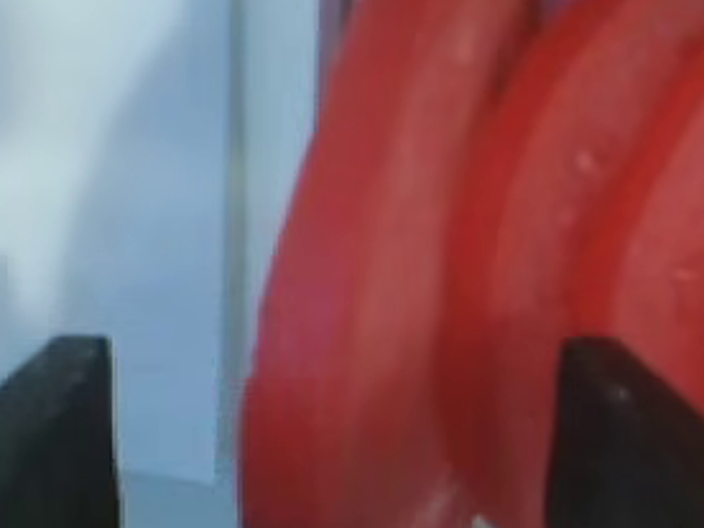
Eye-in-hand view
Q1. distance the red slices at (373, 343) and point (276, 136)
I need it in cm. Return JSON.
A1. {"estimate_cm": 6.7}

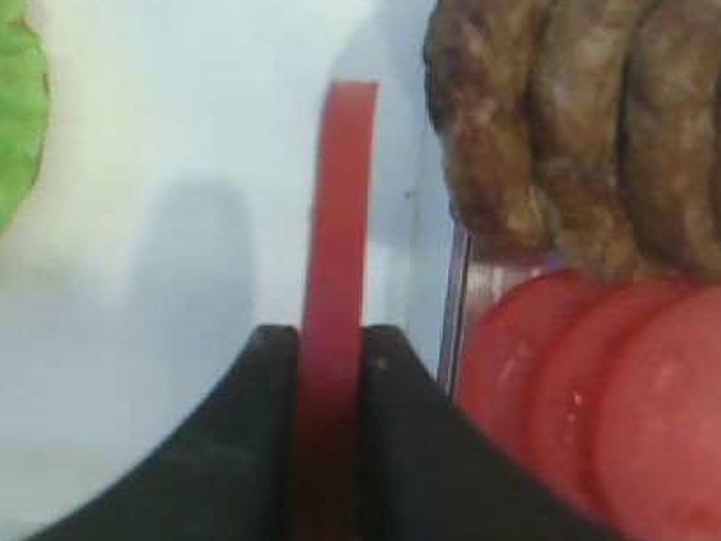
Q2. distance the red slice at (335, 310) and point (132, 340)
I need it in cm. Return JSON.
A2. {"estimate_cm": 18.0}

